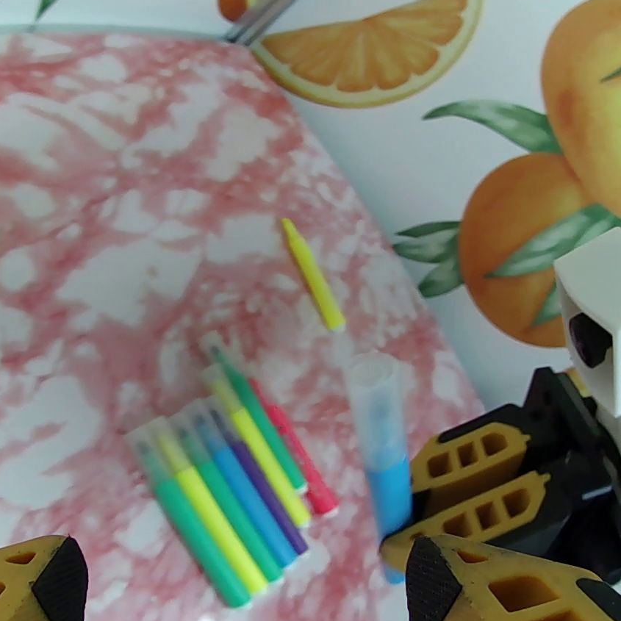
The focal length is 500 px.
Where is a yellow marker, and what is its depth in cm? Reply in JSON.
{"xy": [330, 311], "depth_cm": 45.3}
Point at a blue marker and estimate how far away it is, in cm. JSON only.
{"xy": [206, 428], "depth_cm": 30.9}
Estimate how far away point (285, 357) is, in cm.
40.3
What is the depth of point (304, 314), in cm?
44.4
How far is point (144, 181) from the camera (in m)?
0.383
